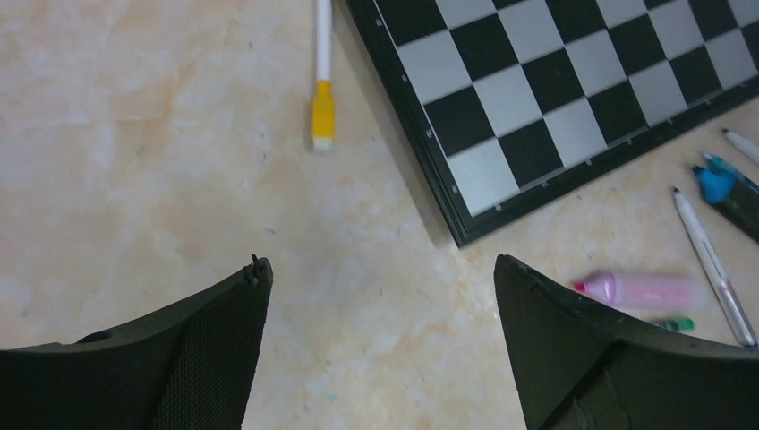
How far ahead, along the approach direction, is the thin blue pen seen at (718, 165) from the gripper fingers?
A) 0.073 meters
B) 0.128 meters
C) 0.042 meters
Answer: B)
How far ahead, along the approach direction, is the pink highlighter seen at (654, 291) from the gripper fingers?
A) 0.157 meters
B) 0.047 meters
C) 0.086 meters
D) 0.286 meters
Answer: B)
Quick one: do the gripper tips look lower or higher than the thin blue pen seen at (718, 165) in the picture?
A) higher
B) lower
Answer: B)
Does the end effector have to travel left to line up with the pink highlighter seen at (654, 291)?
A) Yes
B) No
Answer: B)
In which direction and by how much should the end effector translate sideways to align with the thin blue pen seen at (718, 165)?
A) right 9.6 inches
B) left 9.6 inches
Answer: A)
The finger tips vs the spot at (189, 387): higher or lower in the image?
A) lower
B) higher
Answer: B)
